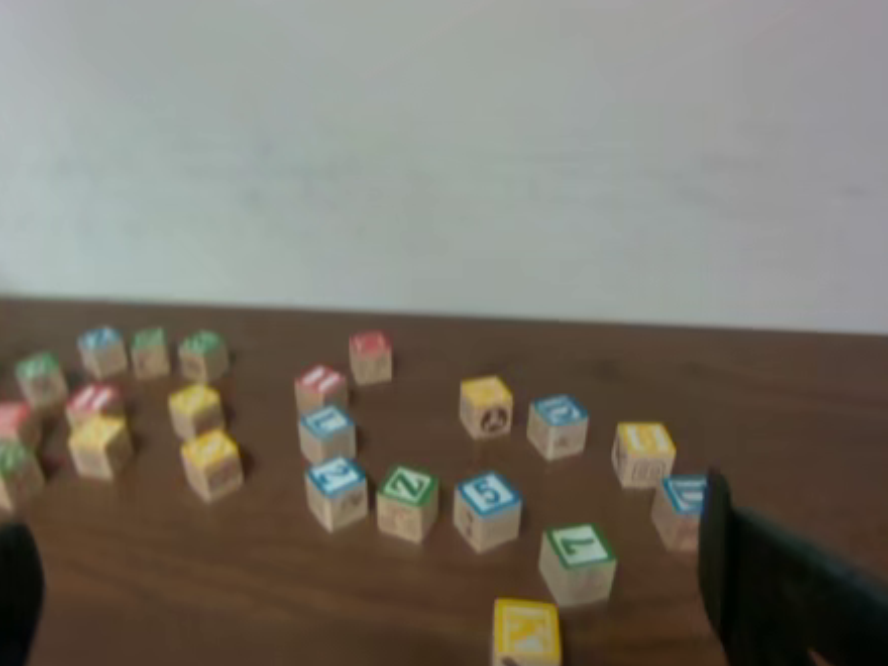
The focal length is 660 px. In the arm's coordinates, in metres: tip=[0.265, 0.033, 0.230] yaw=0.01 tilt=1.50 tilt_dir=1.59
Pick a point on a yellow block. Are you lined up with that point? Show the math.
Yellow block: pixel (523, 618)
Going straight down, the gripper lands: below the picture
Gap right in the picture: about 0.066 m
Gap up in the picture: about 0.147 m
Picture right, in the arm's axes = (cos(yaw), sin(yaw)) = (cos(0.01), sin(0.01)) = (1.000, 0.010)
Picture up, in the arm's axes = (-sin(yaw), cos(yaw)) = (-0.010, 1.000)
Move = gap right * picture right + gap up * picture up = 0.066 * (1.000, 0.010) + 0.147 * (-0.010, 1.000) = (0.065, 0.148) m
Target = tip + move = (0.265, 0.033) + (0.065, 0.148) = (0.330, 0.181) m
Distance to move = sqrt(0.065^2 + 0.148^2) = 0.162 m
Lined up (within 0.02 m)? 0.162 >= 0.02, so no
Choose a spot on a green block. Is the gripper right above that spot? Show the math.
Green block: pixel (408, 485)
Going straight down, the gripper lands: below the picture
Gap right in the picture: about 0.015 m
Gap up in the picture: about 0.242 m
Picture right, in the arm's axes = (cos(yaw), sin(yaw)) = (cos(0.01), sin(0.01)) = (1.000, 0.010)
Picture up, in the arm's axes = (-sin(yaw), cos(yaw)) = (-0.010, 1.000)
Move = gap right * picture right + gap up * picture up = 0.015 * (1.000, 0.010) + 0.242 * (-0.010, 1.000) = (0.013, 0.242) m
Target = tip + move = (0.265, 0.033) + (0.013, 0.242) = (0.278, 0.275) m
Distance to move = sqrt(0.013^2 + 0.242^2) = 0.242 m
Lined up (within 0.02 m)? 0.242 >= 0.02, so no
